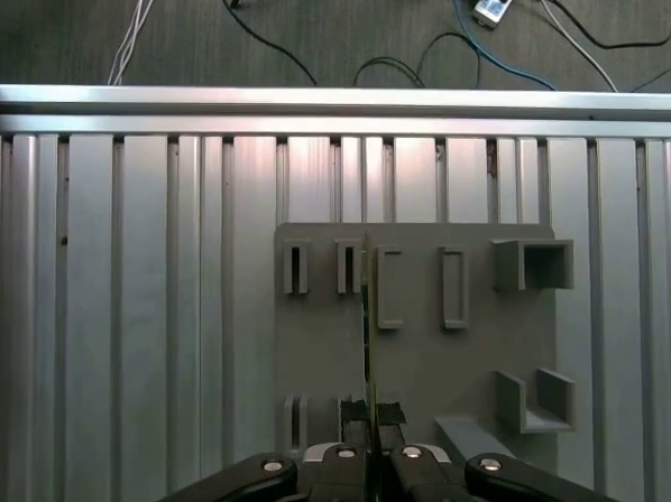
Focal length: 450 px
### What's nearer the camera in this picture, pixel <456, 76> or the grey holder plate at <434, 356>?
the grey holder plate at <434, 356>

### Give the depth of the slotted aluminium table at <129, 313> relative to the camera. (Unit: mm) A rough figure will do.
321 mm

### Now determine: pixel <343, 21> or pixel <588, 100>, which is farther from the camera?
pixel <343, 21>

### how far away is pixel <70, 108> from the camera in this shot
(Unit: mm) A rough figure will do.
327 mm

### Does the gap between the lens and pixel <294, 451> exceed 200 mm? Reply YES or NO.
YES

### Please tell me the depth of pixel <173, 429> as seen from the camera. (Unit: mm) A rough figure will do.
320 mm

